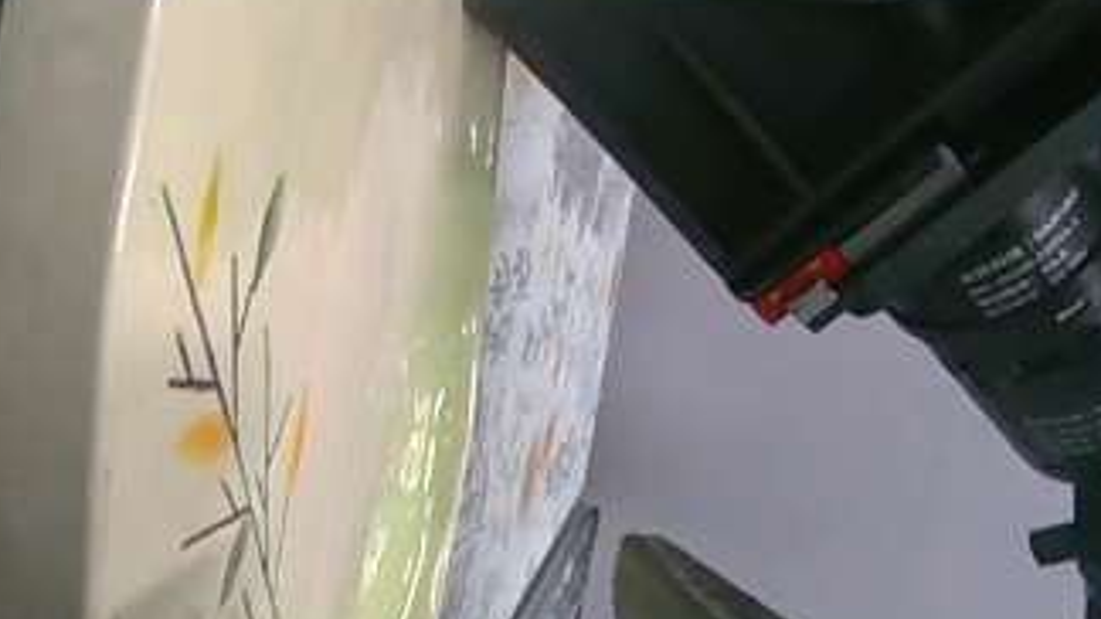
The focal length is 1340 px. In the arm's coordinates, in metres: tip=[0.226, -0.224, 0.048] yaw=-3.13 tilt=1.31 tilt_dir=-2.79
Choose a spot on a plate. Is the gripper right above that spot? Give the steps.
Plate: pixel (225, 253)
Spot straight below the gripper: (74, 511)
Error right in the image ≈ 0.021 m
Error up in the image ≈ 0.025 m
Image right, in the arm's axes = (cos(yaw), sin(yaw)) = (cos(-3.13), sin(-3.13)) = (-1.000, -0.012)
Image up, in the arm's axes = (-sin(yaw), cos(yaw)) = (0.012, -1.000)
Move = error right × image right + error up × image up = 0.021 × (-1.000, -0.012) + 0.025 × (0.012, -1.000) = (-0.021, -0.025) m
New position = tip + move = (0.226, -0.224) + (-0.021, -0.025) = (0.205, -0.249) m
Length of the move = √((-0.021)² + (-0.025)²) = 0.033 m
Lined up (within 0.02 m)? 0.033 ≥ 0.02, so no
